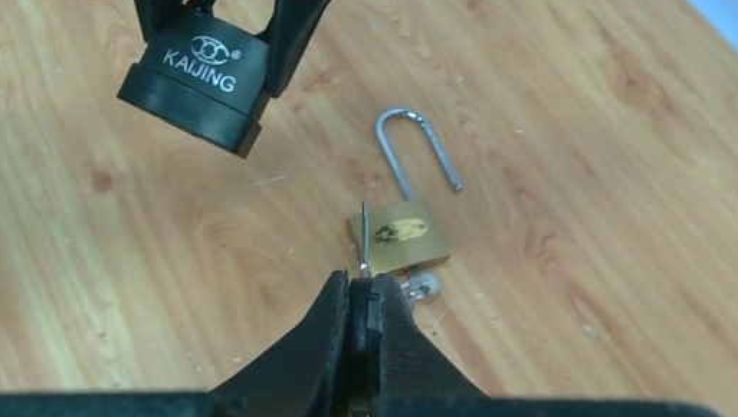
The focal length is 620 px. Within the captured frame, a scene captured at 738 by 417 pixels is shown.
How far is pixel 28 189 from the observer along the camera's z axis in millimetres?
380

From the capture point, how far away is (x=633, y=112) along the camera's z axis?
0.53 m

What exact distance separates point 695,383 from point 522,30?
1.058 feet

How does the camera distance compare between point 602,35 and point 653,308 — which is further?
point 602,35

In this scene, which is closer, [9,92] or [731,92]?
[9,92]

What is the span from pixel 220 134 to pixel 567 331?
27.2 centimetres

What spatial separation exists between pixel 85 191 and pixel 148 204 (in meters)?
0.04

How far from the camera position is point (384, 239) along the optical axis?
1.295 feet

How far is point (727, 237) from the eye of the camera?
1.564 feet

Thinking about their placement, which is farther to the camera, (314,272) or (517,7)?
(517,7)

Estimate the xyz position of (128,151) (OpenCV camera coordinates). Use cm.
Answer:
(-15.6, -3.7, 40.7)

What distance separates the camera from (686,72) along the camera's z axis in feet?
1.87

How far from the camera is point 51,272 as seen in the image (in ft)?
1.17

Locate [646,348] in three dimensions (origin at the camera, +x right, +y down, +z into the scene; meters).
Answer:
(0.189, 0.095, 0.412)

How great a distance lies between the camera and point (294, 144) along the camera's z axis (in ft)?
1.43

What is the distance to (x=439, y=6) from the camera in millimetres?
543

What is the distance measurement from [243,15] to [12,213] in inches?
8.82

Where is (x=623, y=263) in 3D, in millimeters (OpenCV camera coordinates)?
(186, 40, 444)

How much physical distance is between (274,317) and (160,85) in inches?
6.71

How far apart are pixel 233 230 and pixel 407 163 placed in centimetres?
13.4

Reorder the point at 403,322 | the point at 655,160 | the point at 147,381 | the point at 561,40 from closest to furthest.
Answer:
the point at 403,322, the point at 147,381, the point at 655,160, the point at 561,40

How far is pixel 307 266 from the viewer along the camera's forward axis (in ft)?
1.29

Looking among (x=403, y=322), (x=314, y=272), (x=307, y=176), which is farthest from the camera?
(x=307, y=176)
